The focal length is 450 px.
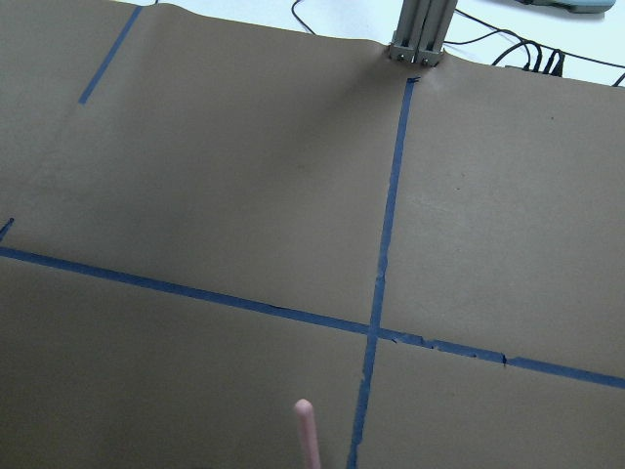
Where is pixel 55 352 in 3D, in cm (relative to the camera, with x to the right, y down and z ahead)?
(-24.1, 11.1, 41.9)

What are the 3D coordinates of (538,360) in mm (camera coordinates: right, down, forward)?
(215, 121, 431)

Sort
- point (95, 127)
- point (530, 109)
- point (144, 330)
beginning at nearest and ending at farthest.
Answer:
point (144, 330) → point (95, 127) → point (530, 109)

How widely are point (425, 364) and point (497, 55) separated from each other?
596mm

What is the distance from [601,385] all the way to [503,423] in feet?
0.345

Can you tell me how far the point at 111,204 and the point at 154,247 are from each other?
76mm

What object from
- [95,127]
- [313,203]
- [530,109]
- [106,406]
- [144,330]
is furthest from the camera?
[530,109]

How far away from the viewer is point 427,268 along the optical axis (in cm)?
47.3

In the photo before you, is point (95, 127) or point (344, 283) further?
point (95, 127)

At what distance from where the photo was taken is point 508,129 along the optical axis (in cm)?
56.7

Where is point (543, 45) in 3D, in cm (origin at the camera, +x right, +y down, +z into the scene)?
(40.1, -32.7, 78.5)

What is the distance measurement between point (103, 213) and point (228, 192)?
0.136 meters

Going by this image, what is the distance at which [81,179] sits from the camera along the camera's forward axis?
510 mm

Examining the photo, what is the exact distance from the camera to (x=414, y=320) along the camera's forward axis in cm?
44.6

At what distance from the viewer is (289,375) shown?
1.368 ft

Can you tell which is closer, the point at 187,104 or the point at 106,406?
the point at 106,406

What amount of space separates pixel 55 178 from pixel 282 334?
0.316 metres

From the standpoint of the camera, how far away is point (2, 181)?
506mm

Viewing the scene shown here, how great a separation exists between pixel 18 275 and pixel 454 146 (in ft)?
1.648

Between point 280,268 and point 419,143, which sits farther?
point 419,143

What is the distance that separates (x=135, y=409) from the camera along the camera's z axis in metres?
0.399

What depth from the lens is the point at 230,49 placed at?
0.618m

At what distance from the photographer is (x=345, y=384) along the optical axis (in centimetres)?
41.5
